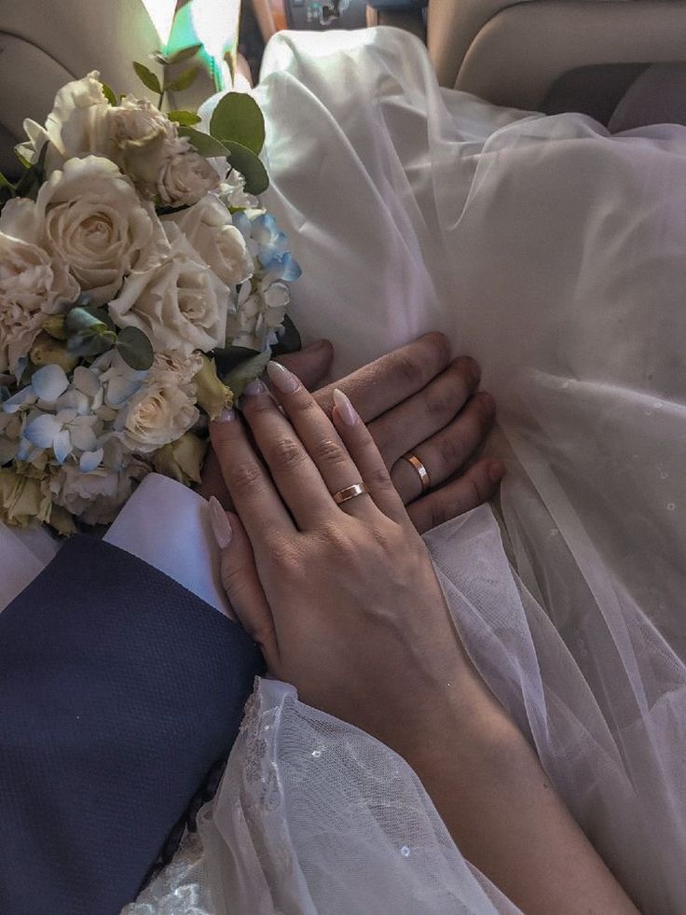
Q: Width across the white rose at (98,225), please. [millimetres]
A: 56 millimetres.
Q: gripper aperture needed for the green eucalyptus leaf at (239,121)? [millimetres]
A: 32 millimetres.
Q: What distance separates the white rose at (98,225) from the camera? [millimetres]
A: 558 millimetres.
